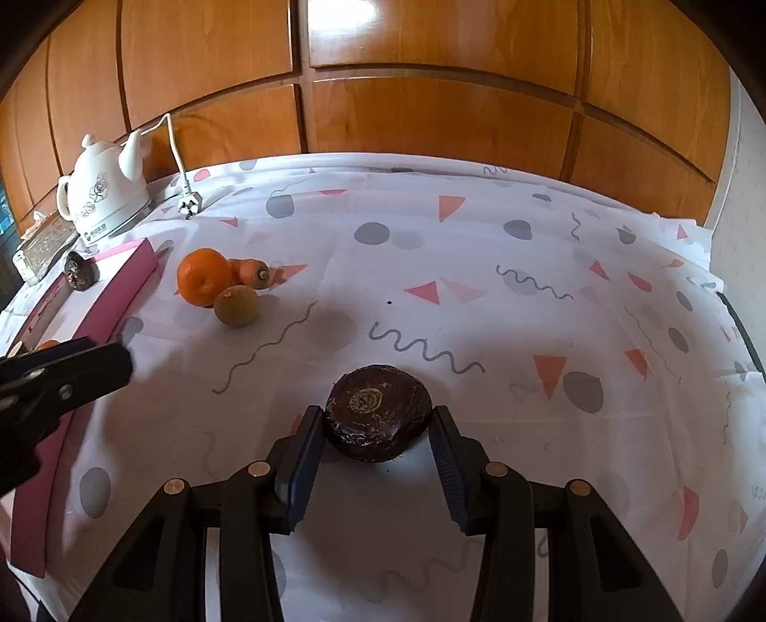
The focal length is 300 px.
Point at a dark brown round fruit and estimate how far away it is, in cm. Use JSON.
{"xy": [378, 409], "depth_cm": 10.8}
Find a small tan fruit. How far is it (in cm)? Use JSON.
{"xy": [238, 305], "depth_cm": 16.0}
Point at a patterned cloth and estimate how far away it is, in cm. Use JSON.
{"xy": [575, 338], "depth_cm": 16.4}
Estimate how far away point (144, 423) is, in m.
0.119
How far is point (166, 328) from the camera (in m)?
0.166
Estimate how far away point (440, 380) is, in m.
0.147
